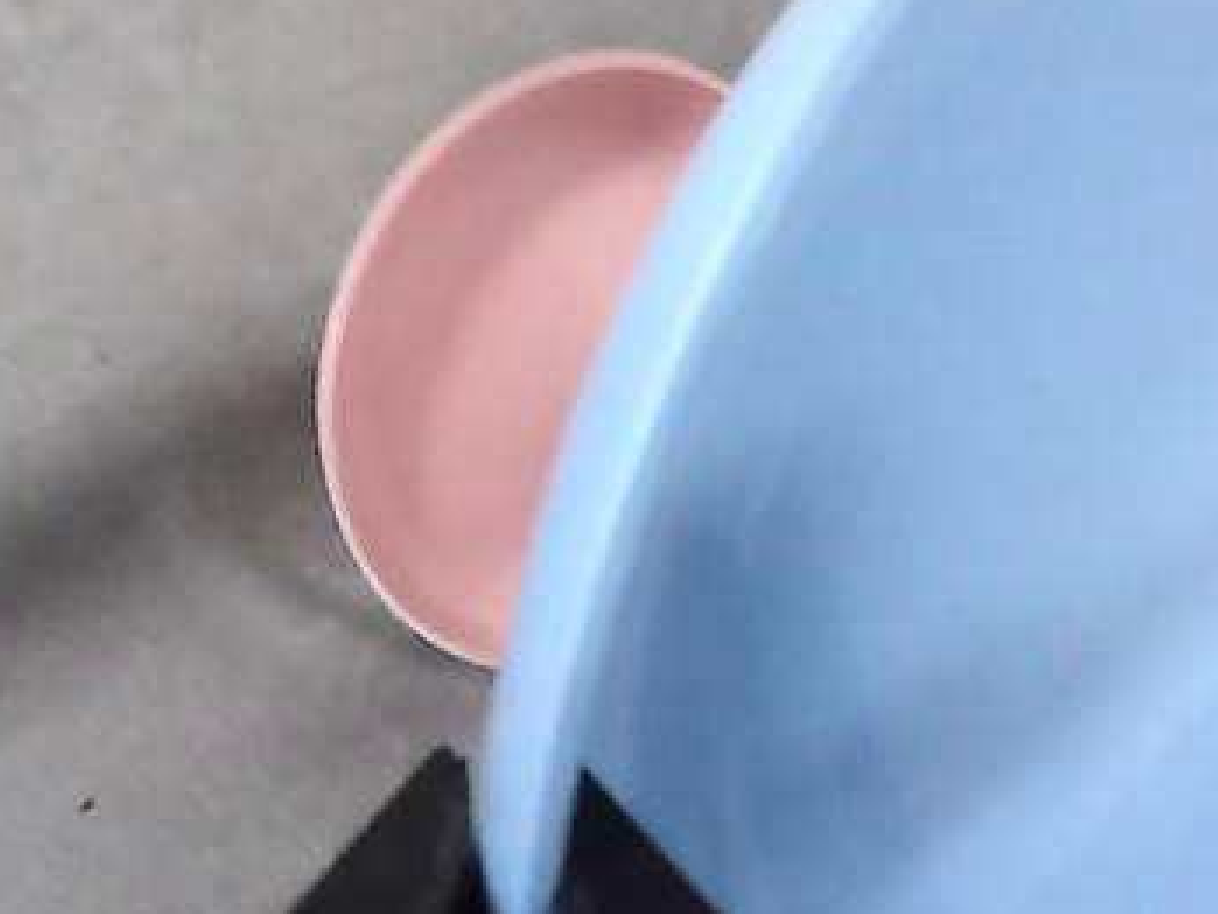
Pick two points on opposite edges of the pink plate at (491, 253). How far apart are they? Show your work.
True size ≈ 17.6 cm
Edge pixels: (372, 583), (585, 54)
Apparent size = √((585 − 372)² + (583 − 54)²) = 570 px
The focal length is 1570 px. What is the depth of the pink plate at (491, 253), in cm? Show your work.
Depth = focal length × true size / apparent size = 1570 × 17.6 / 570 = 48.5 cm
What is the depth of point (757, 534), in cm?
14.6
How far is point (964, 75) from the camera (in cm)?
14.0
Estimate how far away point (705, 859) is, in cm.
14.9
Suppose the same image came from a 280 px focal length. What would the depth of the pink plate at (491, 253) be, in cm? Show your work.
Depth = focal length × true size / apparent size = 280 × 17.6 / 570 = 8.6 cm
